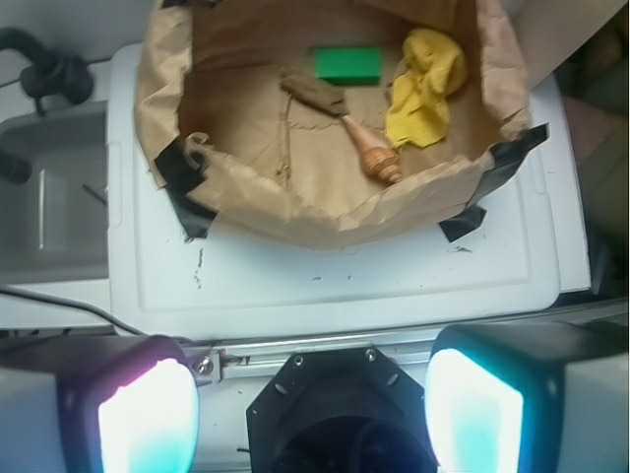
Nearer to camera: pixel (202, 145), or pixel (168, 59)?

pixel (202, 145)

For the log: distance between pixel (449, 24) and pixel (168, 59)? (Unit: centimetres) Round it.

21 centimeters

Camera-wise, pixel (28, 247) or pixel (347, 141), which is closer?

pixel (347, 141)

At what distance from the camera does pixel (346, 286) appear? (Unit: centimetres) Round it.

29 centimeters

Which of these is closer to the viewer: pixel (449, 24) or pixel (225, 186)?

pixel (225, 186)

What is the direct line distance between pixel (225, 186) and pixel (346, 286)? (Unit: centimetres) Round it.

16 centimeters

